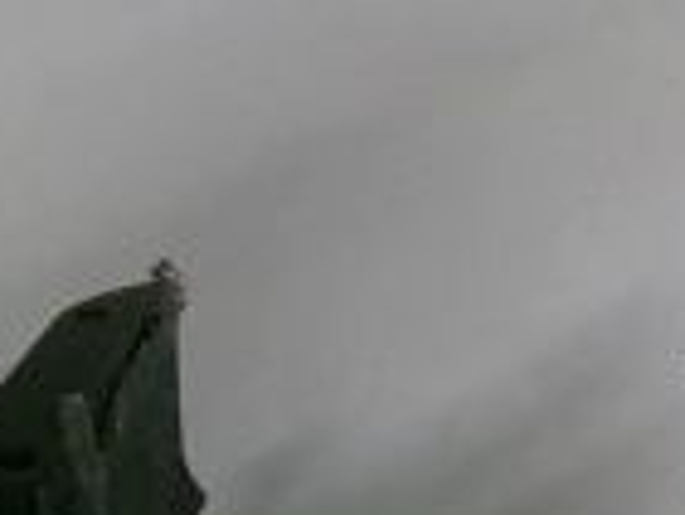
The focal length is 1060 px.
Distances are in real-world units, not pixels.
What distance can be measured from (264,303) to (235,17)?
0.047 m

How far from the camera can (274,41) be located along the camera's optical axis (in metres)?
0.155

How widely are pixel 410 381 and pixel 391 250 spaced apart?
19 mm

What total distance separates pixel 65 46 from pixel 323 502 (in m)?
0.073

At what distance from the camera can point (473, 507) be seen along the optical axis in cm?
12.6

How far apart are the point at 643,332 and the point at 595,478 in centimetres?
2.3

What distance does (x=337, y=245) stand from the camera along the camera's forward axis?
0.141 m

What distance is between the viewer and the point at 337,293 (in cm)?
13.7

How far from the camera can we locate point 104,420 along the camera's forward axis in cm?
7.7

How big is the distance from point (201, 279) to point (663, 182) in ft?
0.229

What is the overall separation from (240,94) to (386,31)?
0.084ft

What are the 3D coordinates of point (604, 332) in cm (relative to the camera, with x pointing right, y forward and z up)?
(3.6, 14.1, -1.0)

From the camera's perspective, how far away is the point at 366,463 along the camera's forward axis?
12.7 cm

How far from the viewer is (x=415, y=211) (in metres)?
0.145

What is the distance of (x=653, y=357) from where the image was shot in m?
0.140

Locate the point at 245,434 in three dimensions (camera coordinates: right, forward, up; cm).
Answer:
(-1.2, 12.6, -2.1)

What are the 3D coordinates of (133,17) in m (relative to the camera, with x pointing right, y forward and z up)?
(-0.030, 0.153, 0.034)

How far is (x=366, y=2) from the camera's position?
16.2 centimetres
